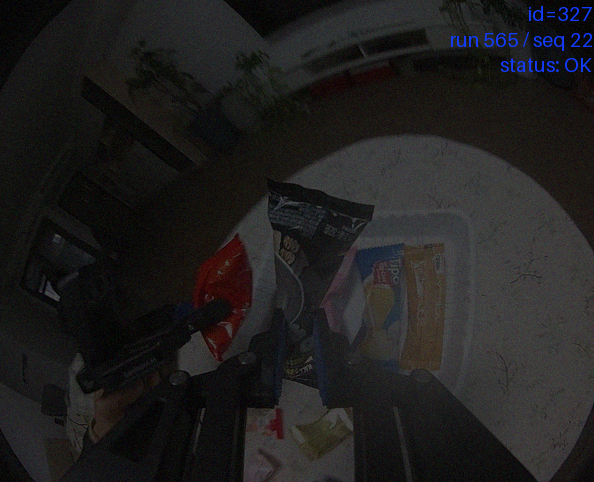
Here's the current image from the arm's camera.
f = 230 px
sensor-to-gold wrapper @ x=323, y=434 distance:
17.5 cm
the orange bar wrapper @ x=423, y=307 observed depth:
17.8 cm
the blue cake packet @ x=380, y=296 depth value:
19.5 cm
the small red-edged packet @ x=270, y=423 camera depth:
22.4 cm
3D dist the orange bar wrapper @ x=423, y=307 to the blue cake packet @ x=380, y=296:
4.2 cm
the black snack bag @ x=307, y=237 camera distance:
10.0 cm
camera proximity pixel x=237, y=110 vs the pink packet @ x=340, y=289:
the pink packet @ x=340, y=289
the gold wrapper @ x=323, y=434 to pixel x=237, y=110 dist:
214.7 cm
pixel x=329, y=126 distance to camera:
136.9 cm
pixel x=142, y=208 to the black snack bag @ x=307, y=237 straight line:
459.6 cm
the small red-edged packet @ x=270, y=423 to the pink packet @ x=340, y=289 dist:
18.6 cm
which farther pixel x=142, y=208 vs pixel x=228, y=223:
pixel x=142, y=208
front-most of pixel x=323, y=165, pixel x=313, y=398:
pixel x=313, y=398
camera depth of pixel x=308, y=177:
38.8 cm
